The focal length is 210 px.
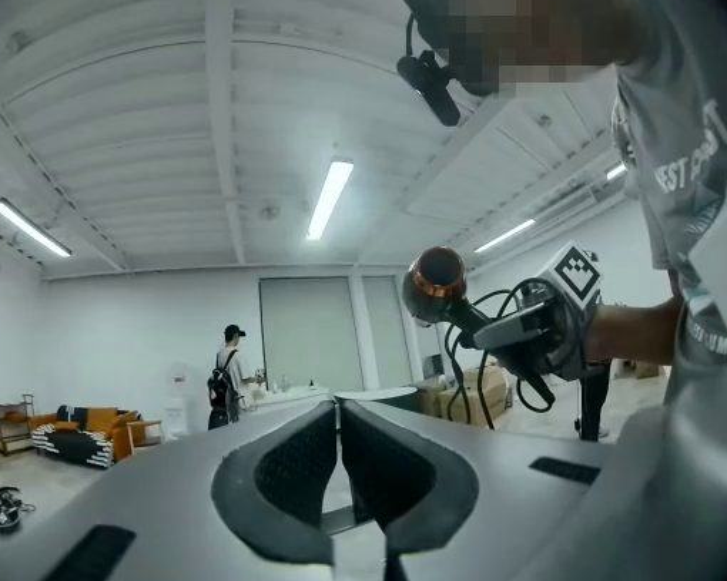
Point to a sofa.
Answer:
(73,435)

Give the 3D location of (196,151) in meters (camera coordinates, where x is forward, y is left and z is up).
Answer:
(1.231, 1.293, 1.126)

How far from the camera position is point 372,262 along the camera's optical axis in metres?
4.004

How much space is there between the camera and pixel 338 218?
8.791ft

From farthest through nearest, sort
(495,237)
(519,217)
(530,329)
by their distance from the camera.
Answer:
(495,237) > (519,217) > (530,329)

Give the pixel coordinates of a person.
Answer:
[225,375]

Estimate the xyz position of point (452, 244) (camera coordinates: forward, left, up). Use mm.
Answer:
(3904, -1682, 871)

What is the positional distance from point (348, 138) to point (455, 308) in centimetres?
184.7

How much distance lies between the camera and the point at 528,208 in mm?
3011

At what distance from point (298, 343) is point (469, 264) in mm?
4186

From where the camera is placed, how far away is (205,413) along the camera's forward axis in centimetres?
217.1

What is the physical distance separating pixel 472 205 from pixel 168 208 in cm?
382.2

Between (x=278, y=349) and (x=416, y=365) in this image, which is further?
(x=416, y=365)

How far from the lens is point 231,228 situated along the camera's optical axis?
2028 mm

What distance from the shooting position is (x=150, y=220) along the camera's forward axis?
5.529ft

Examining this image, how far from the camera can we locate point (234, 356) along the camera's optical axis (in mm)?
2030

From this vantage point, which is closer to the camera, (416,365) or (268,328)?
(268,328)

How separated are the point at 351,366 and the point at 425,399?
127.1 cm

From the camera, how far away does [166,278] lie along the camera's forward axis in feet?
7.887
